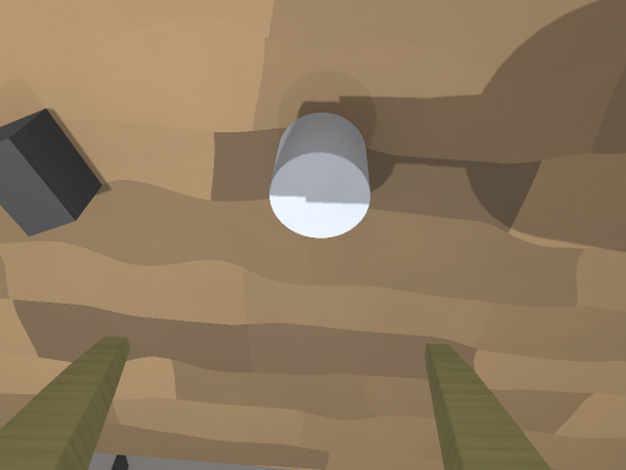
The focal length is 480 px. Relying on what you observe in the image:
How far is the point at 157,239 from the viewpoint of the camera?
0.937ft

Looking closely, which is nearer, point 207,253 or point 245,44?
point 245,44

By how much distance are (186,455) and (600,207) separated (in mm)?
383

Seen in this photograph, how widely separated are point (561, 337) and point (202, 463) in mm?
1677

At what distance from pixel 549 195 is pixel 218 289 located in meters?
0.201

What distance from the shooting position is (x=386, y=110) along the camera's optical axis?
0.763ft

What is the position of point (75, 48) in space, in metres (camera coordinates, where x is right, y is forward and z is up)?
(-0.109, 0.221, 0.085)

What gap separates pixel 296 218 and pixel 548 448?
330 mm

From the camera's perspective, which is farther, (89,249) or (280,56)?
(89,249)

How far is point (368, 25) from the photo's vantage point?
0.688 feet

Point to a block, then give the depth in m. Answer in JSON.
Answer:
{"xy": [42, 174], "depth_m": 0.225}

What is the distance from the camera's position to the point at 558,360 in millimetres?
336

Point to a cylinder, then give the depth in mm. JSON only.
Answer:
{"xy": [320, 176], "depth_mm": 207}

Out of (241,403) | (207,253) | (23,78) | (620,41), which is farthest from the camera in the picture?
(241,403)

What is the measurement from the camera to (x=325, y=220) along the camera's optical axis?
22.1 cm

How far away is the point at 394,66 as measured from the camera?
0.220 meters

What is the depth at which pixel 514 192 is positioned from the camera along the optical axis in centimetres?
25.7

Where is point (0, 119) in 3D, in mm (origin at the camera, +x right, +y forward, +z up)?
(-157, 243, 58)

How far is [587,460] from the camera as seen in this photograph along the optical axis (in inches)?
16.19
